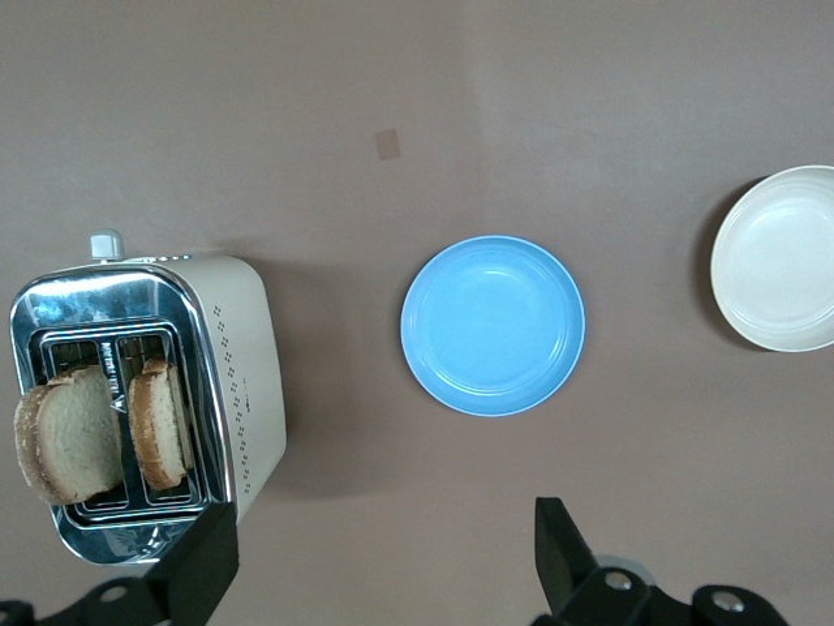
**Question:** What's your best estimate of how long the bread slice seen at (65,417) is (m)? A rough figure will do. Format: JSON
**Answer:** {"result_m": 0.10}

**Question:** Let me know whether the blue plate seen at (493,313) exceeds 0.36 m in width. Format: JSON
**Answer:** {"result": false}

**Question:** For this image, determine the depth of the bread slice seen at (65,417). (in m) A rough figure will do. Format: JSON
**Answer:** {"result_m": 0.38}

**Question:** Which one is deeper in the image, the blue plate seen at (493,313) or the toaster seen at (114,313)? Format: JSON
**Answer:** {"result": "blue plate"}

